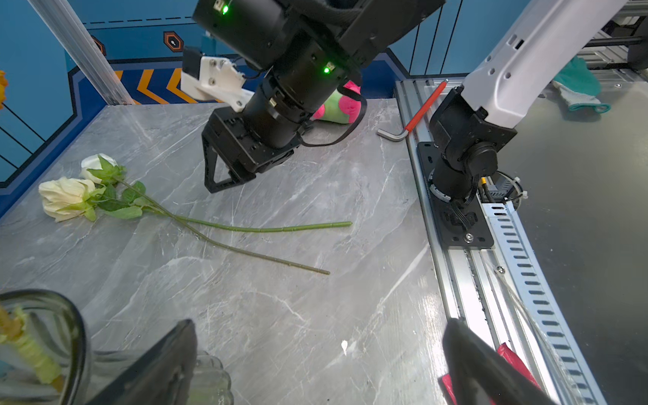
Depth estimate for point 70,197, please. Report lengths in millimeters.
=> 396 mm
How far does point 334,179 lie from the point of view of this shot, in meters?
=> 0.443 m
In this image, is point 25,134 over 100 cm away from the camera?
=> no
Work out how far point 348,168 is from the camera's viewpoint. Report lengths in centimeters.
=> 45.6 cm
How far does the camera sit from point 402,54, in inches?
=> 22.0 in
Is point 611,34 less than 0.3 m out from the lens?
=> no
